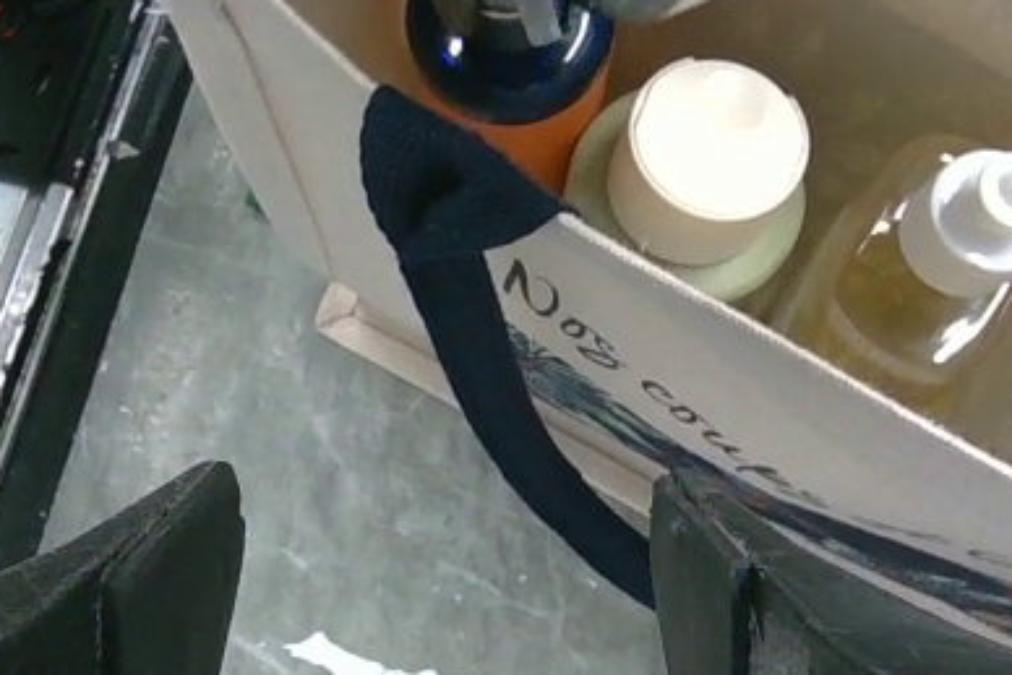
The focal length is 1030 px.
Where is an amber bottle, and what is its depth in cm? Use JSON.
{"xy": [935, 267], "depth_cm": 24.3}
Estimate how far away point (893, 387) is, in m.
0.258
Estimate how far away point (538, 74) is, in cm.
25.2
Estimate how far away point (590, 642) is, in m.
0.385
